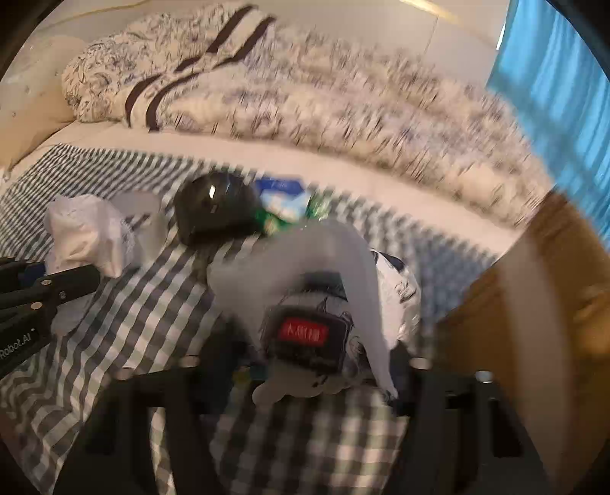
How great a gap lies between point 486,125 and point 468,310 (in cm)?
53.5

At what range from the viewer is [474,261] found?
236 millimetres

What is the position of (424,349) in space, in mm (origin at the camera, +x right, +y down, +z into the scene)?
(94, 73, 156)

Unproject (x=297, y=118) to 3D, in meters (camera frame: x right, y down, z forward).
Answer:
(-0.010, -0.203, 0.306)

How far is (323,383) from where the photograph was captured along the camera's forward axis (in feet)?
0.309

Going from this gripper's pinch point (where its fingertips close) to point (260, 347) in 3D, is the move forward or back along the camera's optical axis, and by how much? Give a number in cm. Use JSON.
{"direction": "back", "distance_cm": 3.5}

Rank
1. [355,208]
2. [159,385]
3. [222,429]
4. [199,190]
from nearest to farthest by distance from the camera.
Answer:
[159,385] → [222,429] → [199,190] → [355,208]

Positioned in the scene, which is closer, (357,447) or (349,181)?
(357,447)

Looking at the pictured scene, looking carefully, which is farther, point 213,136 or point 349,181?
point 213,136

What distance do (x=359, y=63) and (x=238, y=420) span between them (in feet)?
2.411

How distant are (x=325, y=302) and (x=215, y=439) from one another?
107mm

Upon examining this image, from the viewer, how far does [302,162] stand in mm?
318

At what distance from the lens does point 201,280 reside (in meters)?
0.170

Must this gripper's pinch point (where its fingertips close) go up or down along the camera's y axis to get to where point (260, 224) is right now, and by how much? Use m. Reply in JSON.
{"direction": "up", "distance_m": 0.062}

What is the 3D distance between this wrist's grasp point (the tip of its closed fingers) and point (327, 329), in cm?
4.3

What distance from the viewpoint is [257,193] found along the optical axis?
0.204 metres

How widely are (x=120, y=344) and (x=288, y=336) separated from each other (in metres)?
0.129

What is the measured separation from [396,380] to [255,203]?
0.546 feet

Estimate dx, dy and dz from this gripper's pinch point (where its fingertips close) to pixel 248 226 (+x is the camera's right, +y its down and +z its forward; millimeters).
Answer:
(-47, -61, 59)

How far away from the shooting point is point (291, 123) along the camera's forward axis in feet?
1.018

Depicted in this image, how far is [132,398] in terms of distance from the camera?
0.050m

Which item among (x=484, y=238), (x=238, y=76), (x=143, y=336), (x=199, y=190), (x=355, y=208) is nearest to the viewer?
(x=143, y=336)

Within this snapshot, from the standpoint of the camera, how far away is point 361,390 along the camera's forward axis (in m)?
0.133

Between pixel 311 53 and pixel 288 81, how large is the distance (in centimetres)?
18.7

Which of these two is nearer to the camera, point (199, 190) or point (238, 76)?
point (199, 190)

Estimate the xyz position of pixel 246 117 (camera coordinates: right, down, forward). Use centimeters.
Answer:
(-8.9, -21.5, 31.3)

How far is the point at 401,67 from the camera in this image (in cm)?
44.2
